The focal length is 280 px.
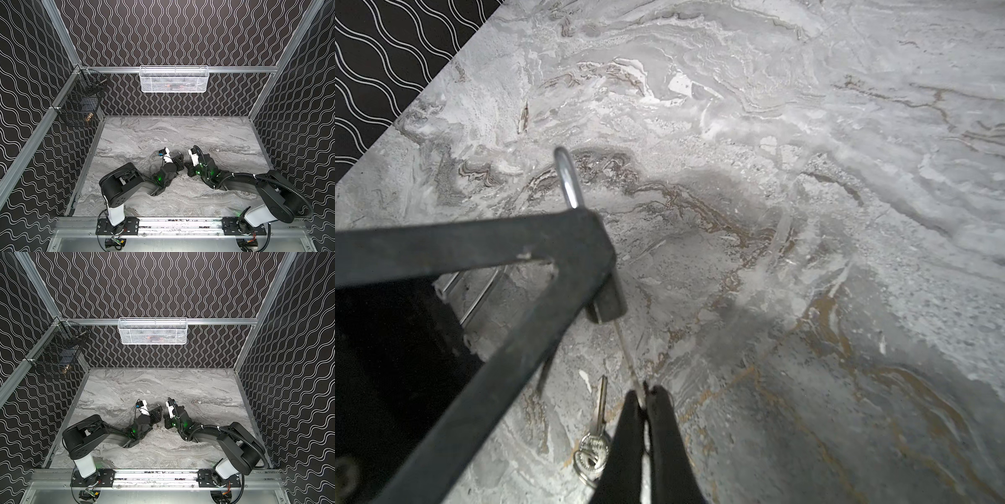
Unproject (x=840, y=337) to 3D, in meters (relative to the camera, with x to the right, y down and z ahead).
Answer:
(0.086, 0.040, 0.152)

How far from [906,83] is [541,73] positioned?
37.1 centimetres

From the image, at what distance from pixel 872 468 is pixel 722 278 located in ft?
0.330

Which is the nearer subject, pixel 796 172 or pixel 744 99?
pixel 796 172

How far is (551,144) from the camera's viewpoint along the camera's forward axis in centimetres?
27.7

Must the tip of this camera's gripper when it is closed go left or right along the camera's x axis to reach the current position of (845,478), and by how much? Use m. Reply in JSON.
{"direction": "right", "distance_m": 0.085}

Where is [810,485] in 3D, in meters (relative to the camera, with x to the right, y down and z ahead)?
(0.061, 0.095, 0.132)

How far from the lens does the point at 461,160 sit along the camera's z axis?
31.0 cm

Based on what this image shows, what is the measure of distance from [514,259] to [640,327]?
12.6 centimetres

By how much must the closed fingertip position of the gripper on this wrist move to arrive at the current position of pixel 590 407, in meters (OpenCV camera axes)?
(-0.039, 0.038, 0.071)

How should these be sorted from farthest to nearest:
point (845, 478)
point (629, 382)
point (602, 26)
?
1. point (602, 26)
2. point (629, 382)
3. point (845, 478)

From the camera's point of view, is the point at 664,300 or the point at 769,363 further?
the point at 664,300

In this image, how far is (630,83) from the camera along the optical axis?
11.19 inches

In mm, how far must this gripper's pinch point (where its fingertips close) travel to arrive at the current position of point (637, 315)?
88

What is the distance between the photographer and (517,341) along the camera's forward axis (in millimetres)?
59

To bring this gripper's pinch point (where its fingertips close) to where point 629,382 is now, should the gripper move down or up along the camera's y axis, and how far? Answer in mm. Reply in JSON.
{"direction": "down", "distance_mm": 23}

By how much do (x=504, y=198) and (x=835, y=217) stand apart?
277 mm

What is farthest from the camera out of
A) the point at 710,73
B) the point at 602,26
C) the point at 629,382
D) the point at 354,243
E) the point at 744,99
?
the point at 602,26

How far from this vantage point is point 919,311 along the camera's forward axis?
14.9 cm

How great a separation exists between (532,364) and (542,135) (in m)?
0.288

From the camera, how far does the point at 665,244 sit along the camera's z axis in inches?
7.78

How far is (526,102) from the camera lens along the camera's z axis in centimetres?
32.3

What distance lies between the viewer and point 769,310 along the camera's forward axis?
16.5 cm

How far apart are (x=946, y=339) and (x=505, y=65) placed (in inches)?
20.64

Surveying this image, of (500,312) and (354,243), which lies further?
(500,312)

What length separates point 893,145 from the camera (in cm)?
18.7

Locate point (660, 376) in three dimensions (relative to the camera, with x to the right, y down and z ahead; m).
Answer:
(-0.006, 0.067, 0.164)
